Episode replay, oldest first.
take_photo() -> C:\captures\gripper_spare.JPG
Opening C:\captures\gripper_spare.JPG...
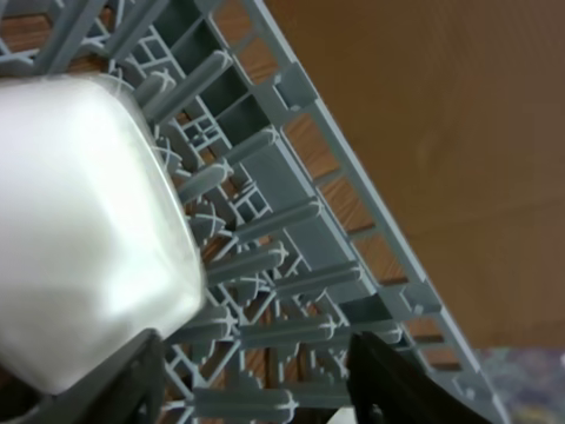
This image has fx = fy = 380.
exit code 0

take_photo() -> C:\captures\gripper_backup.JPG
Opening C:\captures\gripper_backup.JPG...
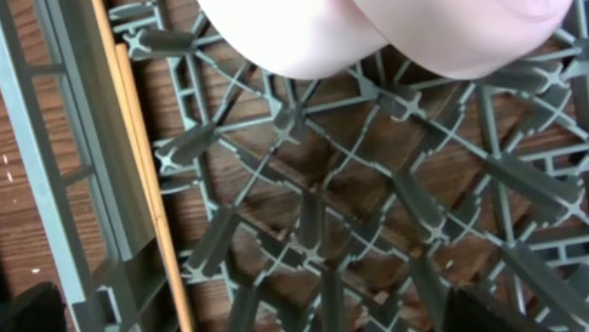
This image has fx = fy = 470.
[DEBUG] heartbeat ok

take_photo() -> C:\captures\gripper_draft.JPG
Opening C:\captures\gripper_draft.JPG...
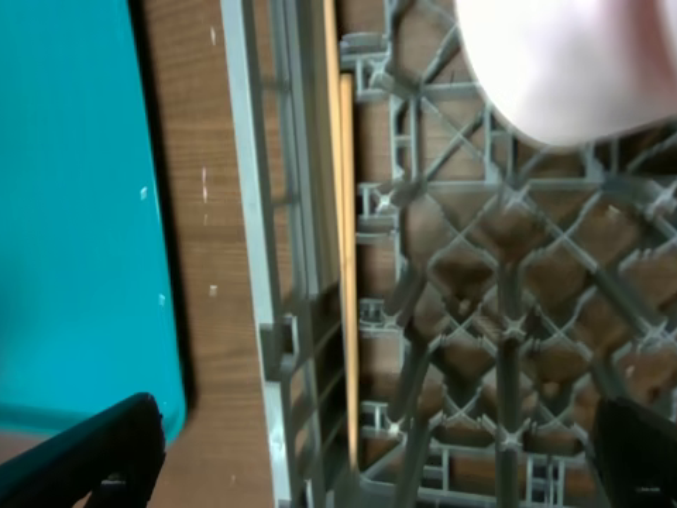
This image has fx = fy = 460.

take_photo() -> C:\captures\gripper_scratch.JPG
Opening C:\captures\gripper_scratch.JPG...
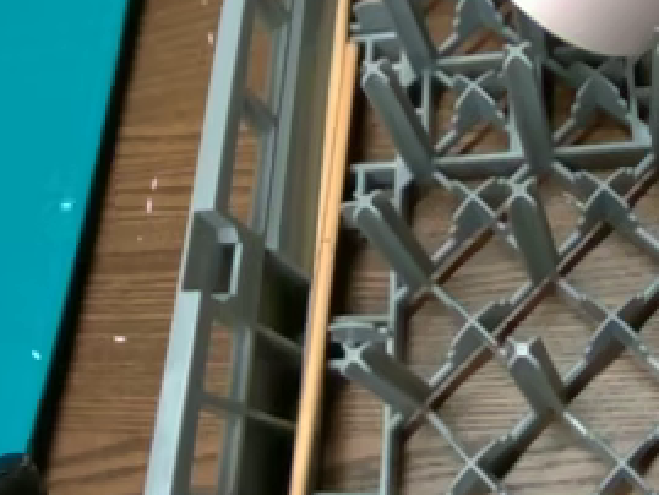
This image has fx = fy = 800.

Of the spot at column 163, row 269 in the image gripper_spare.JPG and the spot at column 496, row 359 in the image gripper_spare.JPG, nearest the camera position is the spot at column 163, row 269 in the image gripper_spare.JPG.
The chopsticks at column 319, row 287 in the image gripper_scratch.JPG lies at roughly 13.3 inches from the camera.
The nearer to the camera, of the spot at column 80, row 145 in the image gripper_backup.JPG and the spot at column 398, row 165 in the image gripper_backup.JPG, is the spot at column 80, row 145 in the image gripper_backup.JPG.
